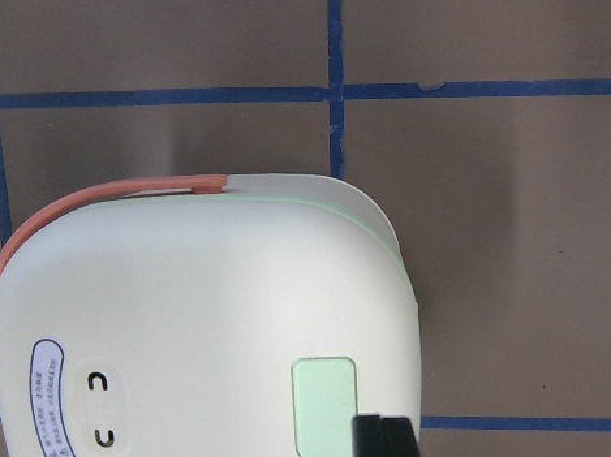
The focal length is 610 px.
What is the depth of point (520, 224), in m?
0.409
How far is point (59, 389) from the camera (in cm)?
24.6
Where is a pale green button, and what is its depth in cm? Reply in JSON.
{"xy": [323, 379], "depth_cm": 24.0}
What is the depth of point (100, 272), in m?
0.239
